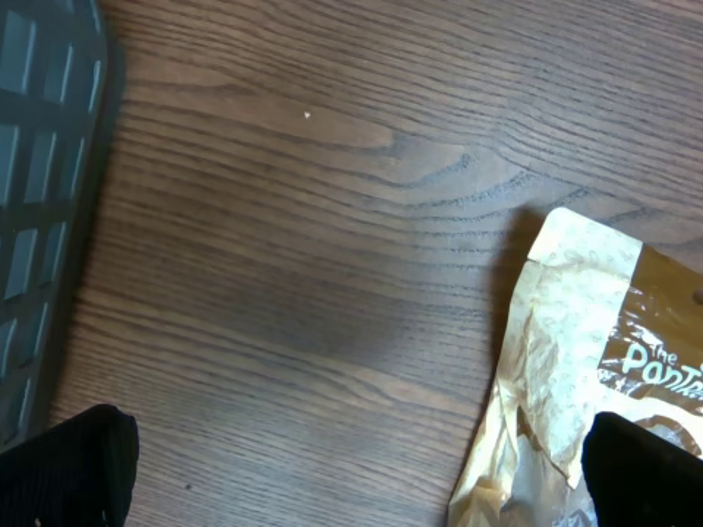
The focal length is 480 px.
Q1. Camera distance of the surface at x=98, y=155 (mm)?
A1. 238mm.

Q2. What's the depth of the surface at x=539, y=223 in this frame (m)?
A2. It's 0.24m away.

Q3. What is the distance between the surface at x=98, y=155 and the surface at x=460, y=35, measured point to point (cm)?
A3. About 19cm, straight-line.

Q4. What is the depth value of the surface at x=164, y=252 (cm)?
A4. The surface at x=164, y=252 sits about 25cm away.

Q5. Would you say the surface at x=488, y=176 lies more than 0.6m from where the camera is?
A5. no

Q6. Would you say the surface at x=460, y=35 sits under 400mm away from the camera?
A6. yes

